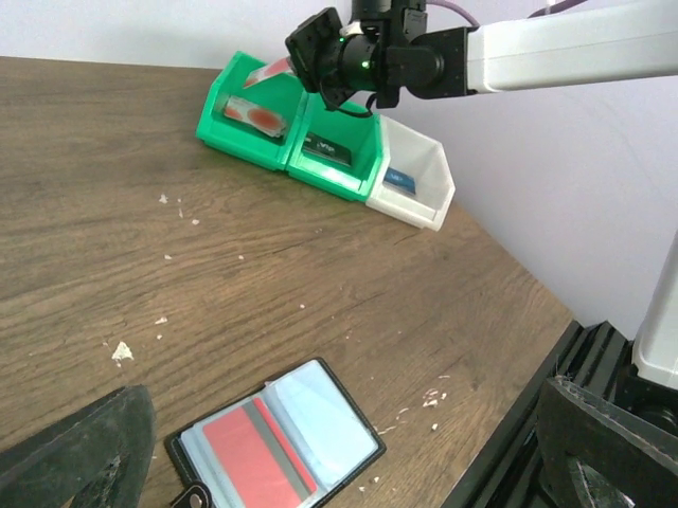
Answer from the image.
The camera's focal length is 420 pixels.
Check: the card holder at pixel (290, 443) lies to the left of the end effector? Yes.
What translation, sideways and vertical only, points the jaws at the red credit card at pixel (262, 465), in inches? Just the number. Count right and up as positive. (-2.4, -7.8)
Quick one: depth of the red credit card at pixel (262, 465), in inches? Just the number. 12.1
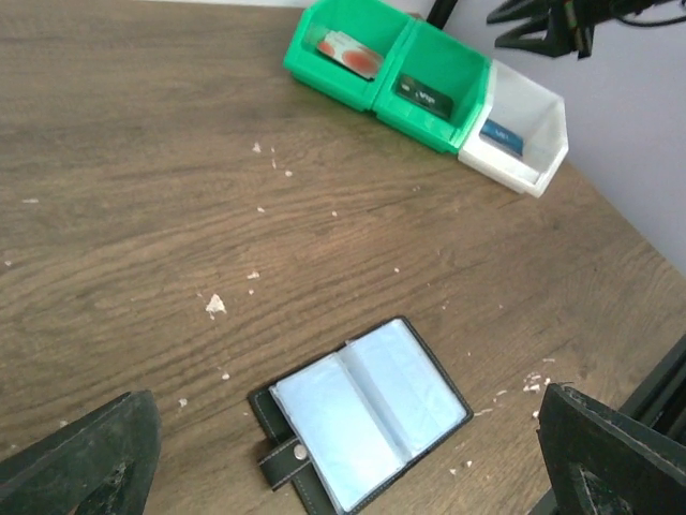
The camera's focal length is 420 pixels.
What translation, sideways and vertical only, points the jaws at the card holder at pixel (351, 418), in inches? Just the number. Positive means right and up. (0.1, -6.2)
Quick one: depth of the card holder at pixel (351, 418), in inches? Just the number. 11.8
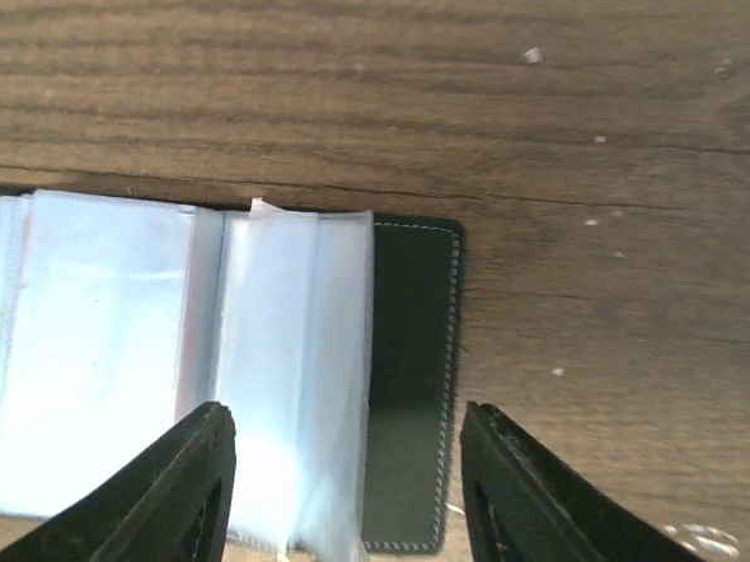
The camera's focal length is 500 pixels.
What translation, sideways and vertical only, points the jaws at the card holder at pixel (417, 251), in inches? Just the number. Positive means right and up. (0.9, 0.3)
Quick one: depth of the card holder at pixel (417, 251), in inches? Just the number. 6.2
